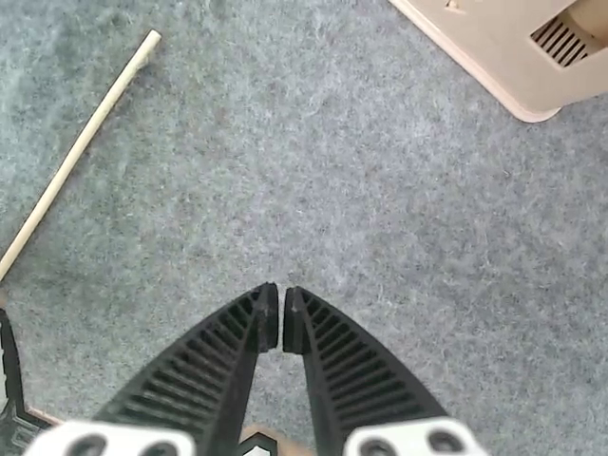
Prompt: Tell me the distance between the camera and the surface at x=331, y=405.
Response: 3.3 in

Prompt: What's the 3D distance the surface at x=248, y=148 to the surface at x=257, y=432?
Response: 6.7 in

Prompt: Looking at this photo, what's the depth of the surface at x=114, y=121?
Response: 9.8 in

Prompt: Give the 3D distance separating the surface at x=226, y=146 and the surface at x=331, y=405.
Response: 7.6 in

